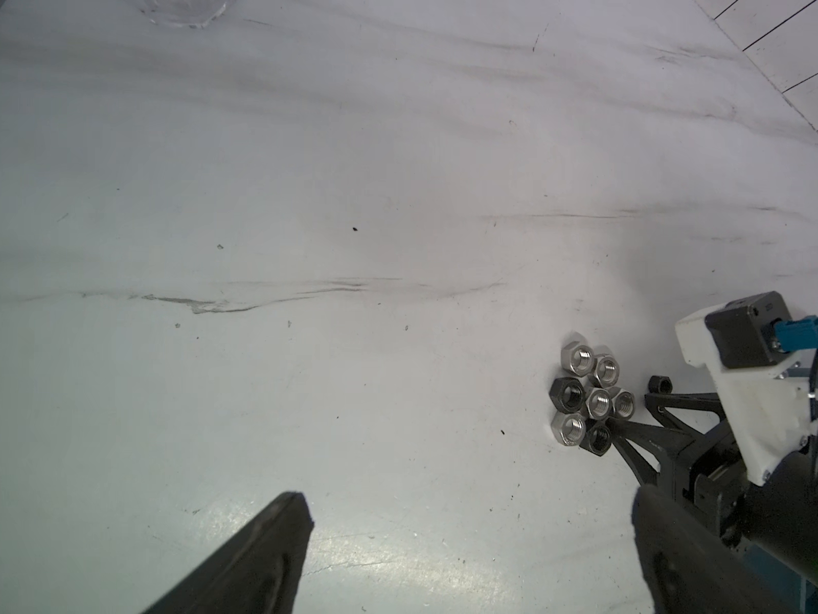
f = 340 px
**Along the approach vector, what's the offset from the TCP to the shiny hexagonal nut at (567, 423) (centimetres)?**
14.4 centimetres

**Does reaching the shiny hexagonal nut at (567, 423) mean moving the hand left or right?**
Right

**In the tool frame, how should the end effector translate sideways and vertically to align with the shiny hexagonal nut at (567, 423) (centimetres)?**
Right: 8.9 centimetres, then down: 11.3 centimetres

